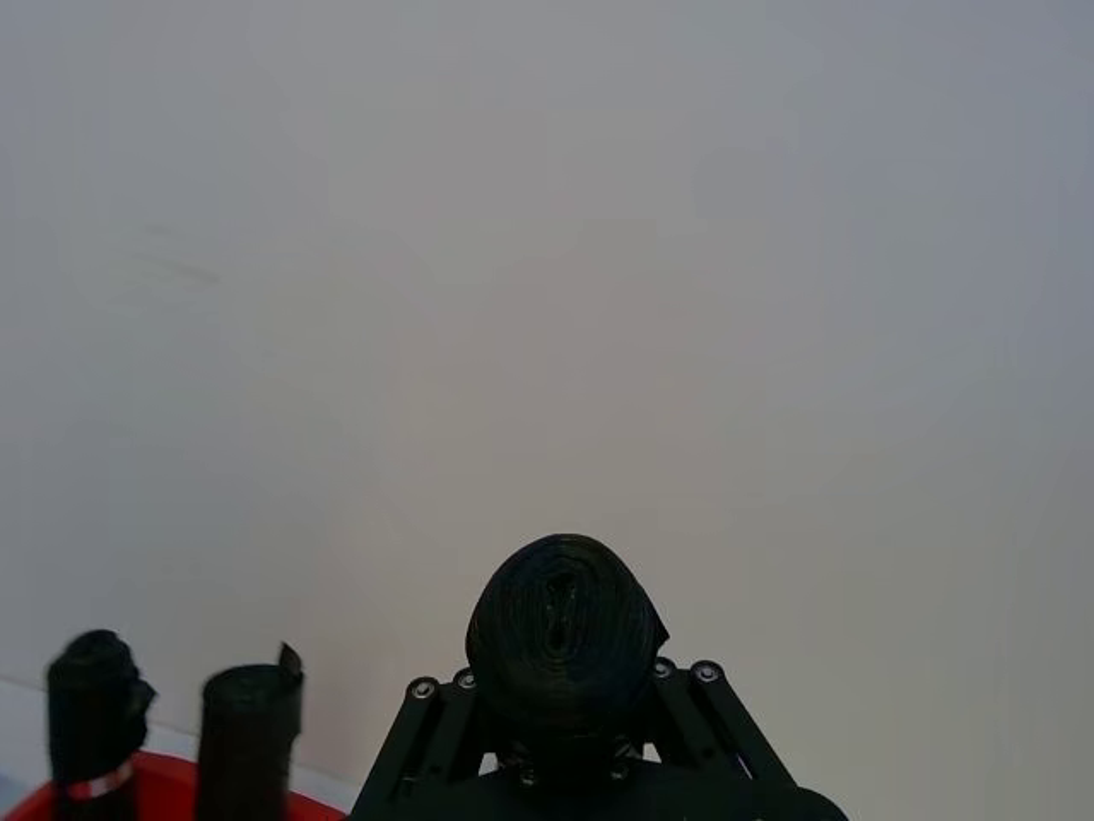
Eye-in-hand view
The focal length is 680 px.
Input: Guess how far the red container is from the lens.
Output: 0.386 metres.
